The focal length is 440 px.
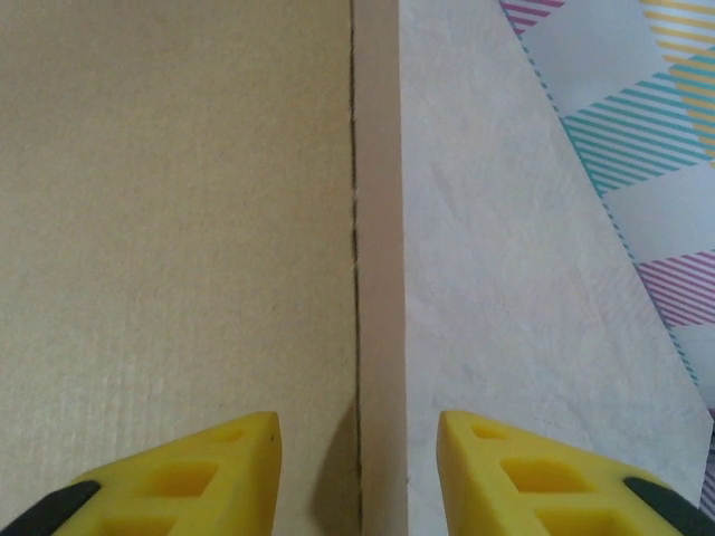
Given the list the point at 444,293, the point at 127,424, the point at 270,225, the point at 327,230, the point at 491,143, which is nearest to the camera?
the point at 127,424

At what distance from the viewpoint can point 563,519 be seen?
0.192 feet

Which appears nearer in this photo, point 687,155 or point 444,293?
point 444,293

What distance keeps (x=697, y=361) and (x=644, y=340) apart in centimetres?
13.1

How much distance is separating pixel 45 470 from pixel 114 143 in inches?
4.74

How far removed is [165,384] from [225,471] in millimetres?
114

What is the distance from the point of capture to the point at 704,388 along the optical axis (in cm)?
50.0

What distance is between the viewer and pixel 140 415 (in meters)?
0.161

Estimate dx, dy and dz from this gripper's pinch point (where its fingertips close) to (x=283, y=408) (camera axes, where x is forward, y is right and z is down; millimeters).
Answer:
(102, -32, 27)

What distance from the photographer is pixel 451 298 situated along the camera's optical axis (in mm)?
270

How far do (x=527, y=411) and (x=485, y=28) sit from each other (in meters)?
0.294

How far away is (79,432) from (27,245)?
0.221ft

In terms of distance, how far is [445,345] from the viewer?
25.9cm

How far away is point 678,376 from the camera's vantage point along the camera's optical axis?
0.447 m

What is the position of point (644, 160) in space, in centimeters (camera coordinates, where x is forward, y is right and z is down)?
(39.8, 26.7, -10.0)

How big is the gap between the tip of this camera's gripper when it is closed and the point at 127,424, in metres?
0.108

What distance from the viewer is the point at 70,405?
0.492 ft

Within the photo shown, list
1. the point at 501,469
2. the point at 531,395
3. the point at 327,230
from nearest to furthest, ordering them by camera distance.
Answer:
the point at 501,469, the point at 327,230, the point at 531,395

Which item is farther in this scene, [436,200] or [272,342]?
[436,200]

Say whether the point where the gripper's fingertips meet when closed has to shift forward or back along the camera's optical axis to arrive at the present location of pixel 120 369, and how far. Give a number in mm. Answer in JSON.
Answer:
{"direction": "forward", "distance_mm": 68}

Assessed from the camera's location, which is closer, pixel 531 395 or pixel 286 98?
pixel 286 98

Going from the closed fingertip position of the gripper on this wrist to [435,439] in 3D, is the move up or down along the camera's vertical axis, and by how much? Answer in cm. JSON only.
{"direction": "down", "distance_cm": 5.9}

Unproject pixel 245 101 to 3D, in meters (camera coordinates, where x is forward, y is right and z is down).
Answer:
(0.211, -0.052, -0.081)

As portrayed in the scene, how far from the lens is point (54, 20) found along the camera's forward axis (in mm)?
167

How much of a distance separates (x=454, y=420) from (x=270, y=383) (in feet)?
0.406

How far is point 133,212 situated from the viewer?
173mm

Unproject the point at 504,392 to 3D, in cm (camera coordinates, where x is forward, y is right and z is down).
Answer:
(28.3, 9.8, 8.0)
